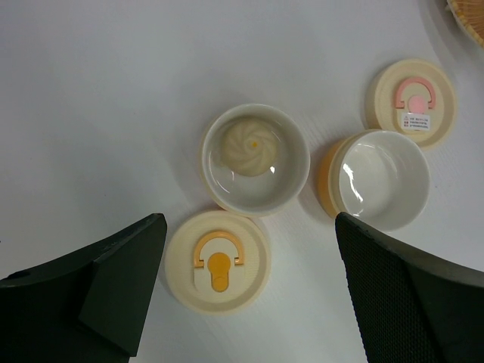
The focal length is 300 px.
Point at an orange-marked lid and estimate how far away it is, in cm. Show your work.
Location: (218, 261)
Edges: (165, 262), (270, 262)
Span in the image = 270 - 165 = 105 px
Actual span ≈ 11.3 cm
Distance from the camera = focal length · actual span / span in the image = 300 · 11.3 / 105 = 32.3 cm
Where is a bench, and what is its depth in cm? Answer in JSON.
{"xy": [91, 91], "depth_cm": 31.4}
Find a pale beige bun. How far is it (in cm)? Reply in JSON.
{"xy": [249, 144], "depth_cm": 29.0}
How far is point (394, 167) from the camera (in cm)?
35.6
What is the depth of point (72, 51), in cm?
31.2
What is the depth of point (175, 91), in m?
0.329
